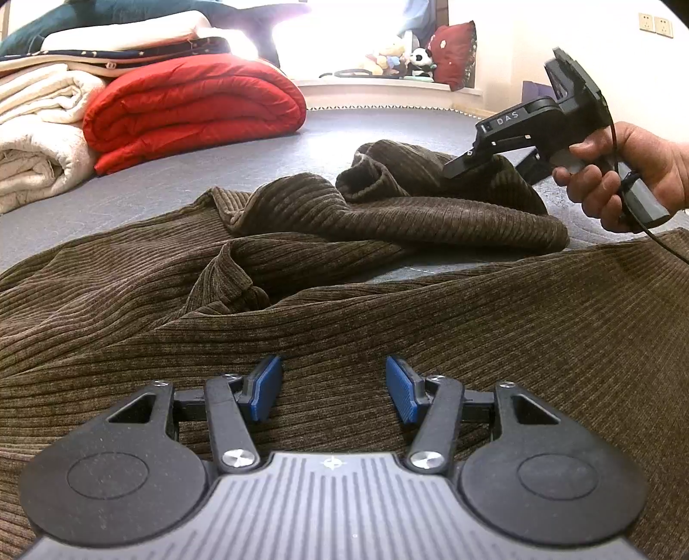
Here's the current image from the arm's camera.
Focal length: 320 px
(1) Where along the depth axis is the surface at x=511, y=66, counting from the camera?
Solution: around 115.7 cm
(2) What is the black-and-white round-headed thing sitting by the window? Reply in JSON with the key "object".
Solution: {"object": "panda plush toy"}
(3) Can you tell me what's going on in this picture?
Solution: A hand holds a black gripper device against a rumpled brown ribbed cloth, with folded bedding and a window with toys behind it and another gripper's jaws in the foreground.
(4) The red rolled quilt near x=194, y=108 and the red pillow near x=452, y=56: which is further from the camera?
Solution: the red pillow
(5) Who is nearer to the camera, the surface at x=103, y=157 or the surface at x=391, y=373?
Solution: the surface at x=391, y=373
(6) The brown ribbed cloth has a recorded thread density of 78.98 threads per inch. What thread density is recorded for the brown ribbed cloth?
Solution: 78.98 threads per inch
